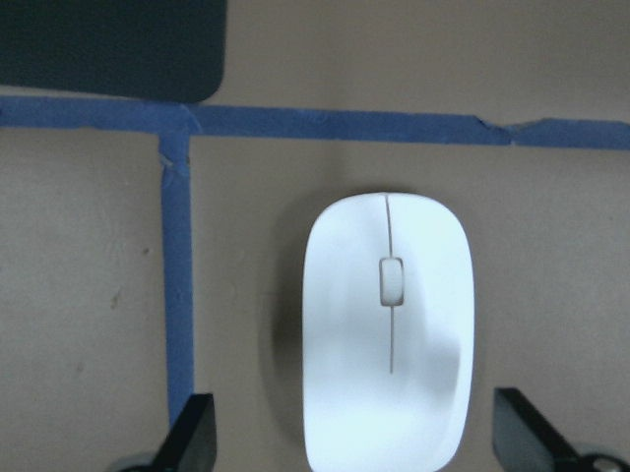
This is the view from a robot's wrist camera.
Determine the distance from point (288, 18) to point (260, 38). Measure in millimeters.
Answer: Roughly 11 mm.
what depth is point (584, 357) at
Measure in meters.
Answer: Roughly 0.181 m.
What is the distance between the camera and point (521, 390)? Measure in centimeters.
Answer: Roughly 18.2 cm.
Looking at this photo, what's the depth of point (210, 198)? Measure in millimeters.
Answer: Roughly 158 mm.
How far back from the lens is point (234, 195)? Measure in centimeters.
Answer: Roughly 15.8 cm.
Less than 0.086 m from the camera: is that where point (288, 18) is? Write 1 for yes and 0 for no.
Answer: 0
